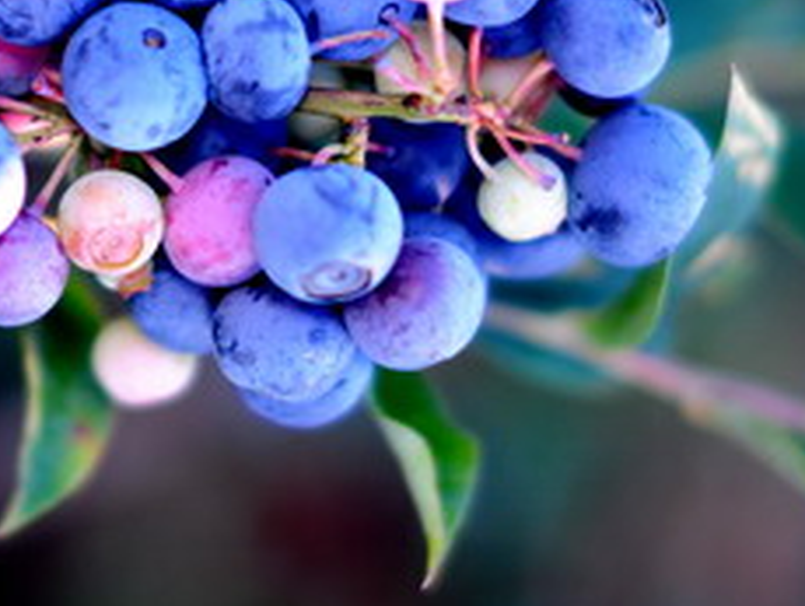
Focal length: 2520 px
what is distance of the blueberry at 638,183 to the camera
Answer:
Its depth is about 0.23 meters.
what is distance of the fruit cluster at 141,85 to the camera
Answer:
Its depth is about 0.22 meters.
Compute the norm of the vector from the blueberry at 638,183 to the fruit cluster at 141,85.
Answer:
About 0.05 meters apart.
